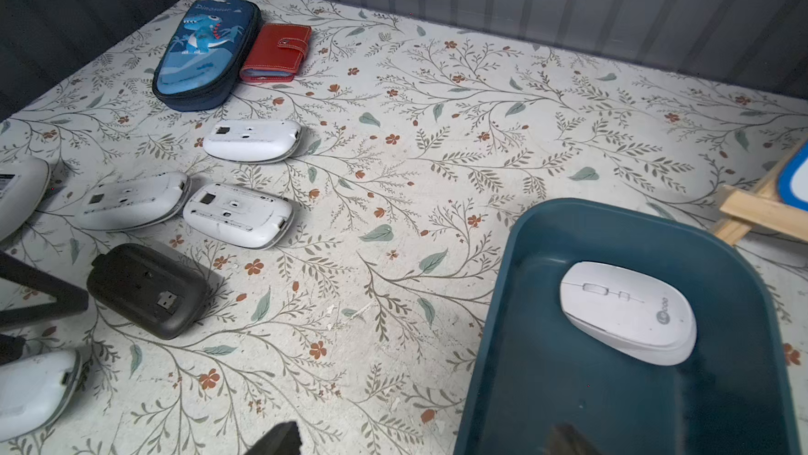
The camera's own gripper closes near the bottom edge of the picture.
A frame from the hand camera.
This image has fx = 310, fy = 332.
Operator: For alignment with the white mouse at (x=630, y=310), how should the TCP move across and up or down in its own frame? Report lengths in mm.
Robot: Shift 147 mm to the right and 40 mm down.
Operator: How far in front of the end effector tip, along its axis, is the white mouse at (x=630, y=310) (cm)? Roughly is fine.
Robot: 13 cm in the pointing direction.
